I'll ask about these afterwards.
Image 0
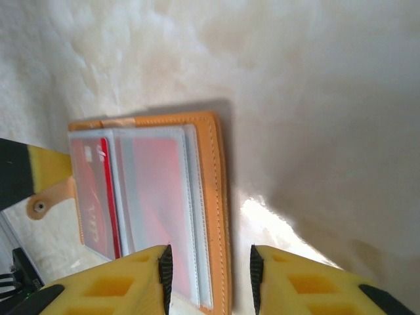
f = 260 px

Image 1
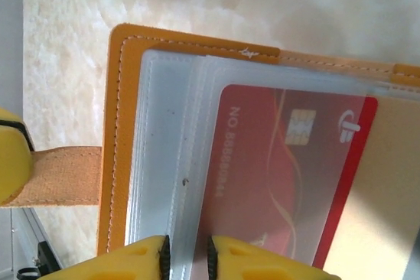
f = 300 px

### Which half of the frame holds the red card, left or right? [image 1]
right

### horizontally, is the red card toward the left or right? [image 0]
left

